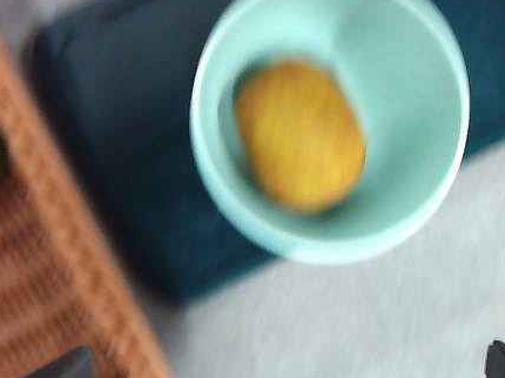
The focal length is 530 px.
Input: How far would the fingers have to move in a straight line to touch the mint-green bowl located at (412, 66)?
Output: 18.1 cm
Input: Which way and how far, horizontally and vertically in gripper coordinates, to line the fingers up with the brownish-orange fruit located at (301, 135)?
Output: right 0.3 cm and up 2.7 cm
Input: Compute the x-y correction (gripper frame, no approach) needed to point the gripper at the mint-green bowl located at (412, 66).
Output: right 5.7 cm and up 5.5 cm
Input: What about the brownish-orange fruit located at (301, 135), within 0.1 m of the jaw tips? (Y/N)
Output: N
